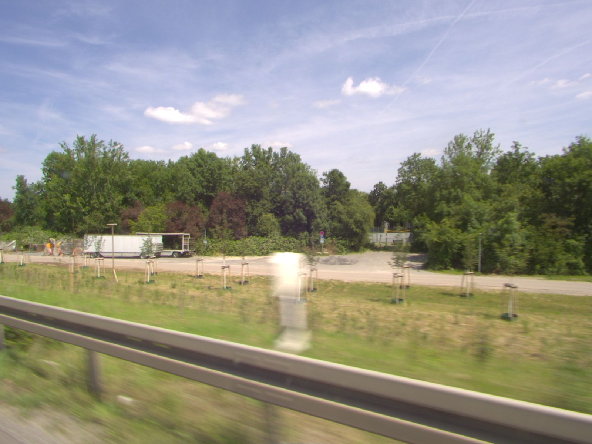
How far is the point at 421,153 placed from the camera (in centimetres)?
6093

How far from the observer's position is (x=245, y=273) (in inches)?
1484

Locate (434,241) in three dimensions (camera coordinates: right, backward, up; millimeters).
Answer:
(14284, -37539, -1912)

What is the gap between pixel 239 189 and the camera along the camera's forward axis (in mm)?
61916

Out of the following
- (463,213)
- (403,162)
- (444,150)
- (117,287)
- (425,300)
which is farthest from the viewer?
(403,162)

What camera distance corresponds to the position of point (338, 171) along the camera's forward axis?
66.4m

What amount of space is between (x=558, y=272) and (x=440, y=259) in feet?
34.3

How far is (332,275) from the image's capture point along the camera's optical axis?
120 feet

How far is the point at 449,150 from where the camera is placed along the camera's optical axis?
5663cm

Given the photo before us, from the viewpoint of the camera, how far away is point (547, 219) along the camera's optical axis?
34.6m

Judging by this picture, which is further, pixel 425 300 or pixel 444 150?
pixel 444 150

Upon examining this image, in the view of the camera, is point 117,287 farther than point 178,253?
No

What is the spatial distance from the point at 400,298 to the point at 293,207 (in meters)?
34.1

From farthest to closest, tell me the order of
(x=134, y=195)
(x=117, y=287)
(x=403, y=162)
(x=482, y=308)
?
(x=134, y=195), (x=403, y=162), (x=117, y=287), (x=482, y=308)

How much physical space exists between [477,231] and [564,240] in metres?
7.63

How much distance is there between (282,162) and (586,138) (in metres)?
48.5

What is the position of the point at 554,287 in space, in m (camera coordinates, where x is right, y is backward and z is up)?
(21.50, -30.38, -5.23)

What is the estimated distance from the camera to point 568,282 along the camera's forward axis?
3207cm

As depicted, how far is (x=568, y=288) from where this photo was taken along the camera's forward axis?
98.1 feet

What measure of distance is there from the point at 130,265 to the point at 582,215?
159 feet

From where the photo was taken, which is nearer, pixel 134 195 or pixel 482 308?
pixel 482 308

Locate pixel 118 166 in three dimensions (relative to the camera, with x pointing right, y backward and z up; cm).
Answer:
(-3271, -6683, 982)

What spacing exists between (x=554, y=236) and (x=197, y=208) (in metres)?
49.5
